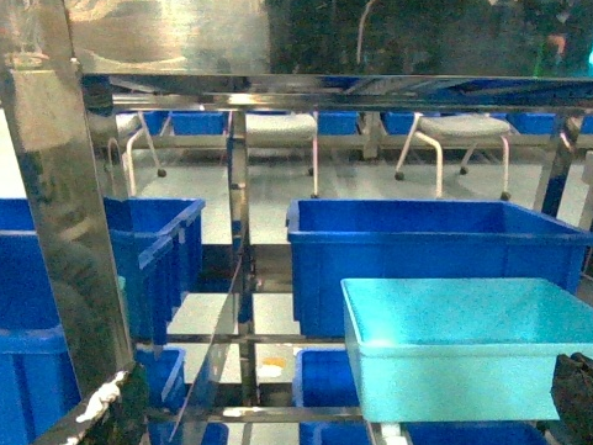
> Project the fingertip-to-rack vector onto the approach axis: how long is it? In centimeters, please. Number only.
16.1
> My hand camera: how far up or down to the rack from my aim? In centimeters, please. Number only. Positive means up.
+4.5
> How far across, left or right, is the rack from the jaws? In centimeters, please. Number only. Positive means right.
-13.6
